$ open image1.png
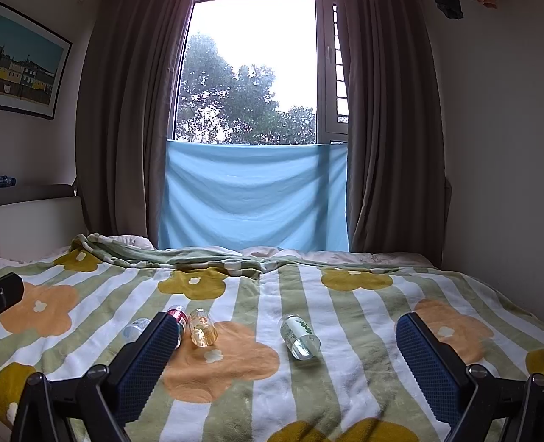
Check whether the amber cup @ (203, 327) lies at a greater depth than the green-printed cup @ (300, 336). Yes
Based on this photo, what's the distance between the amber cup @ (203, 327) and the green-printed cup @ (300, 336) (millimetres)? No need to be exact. 244
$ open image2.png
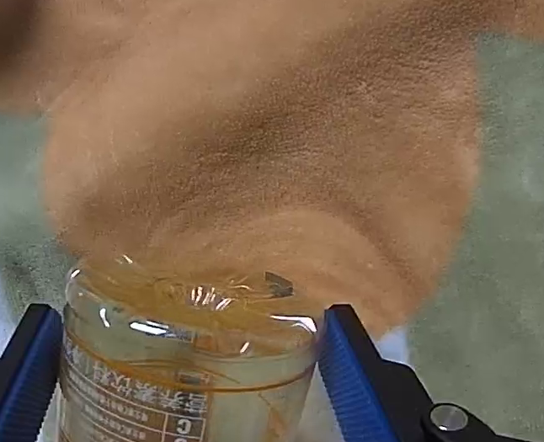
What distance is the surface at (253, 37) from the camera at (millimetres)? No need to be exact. 132
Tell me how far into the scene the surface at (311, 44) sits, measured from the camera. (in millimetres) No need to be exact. 126
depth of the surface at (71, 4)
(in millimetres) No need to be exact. 154
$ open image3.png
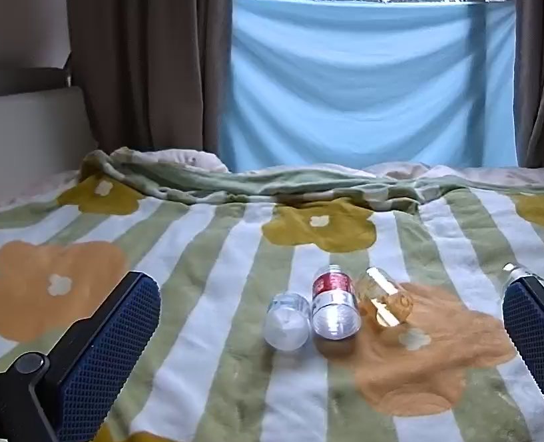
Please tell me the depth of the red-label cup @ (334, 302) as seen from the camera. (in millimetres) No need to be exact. 528
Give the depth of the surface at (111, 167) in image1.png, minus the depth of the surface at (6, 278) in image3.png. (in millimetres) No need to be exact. 649
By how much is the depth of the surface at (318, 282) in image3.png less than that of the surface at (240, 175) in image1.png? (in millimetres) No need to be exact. 821
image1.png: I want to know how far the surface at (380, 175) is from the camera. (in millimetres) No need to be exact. 1210
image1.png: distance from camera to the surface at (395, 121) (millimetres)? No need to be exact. 1183
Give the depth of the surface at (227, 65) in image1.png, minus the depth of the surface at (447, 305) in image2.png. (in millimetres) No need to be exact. 1243
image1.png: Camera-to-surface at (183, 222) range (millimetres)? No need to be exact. 1435
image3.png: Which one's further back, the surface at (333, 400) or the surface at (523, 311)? surface at (333, 400)
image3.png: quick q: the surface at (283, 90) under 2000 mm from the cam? Yes
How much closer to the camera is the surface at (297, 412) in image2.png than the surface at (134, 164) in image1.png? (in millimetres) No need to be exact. 1067
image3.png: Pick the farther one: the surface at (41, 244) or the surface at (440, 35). surface at (440, 35)
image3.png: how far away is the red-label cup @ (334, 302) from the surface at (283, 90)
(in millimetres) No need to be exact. 1011
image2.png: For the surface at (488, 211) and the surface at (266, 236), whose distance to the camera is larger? surface at (266, 236)
